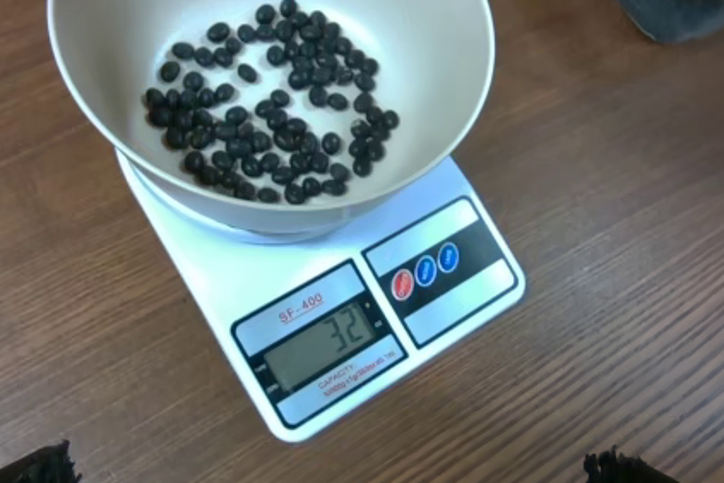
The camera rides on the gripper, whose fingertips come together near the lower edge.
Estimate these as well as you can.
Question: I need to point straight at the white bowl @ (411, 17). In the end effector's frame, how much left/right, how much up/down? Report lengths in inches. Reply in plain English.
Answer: The gripper should go 1.2 inches to the right and 2.8 inches up.

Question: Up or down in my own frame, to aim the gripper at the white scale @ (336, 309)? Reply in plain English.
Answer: It's down in the gripper's frame.

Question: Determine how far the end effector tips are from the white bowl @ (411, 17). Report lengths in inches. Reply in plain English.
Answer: About 9.2 inches from the white bowl @ (411, 17).

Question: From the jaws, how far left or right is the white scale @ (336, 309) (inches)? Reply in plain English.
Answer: Something like 0.2 inches to the left.

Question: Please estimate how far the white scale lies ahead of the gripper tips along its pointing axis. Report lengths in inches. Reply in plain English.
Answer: About 6.4 inches.

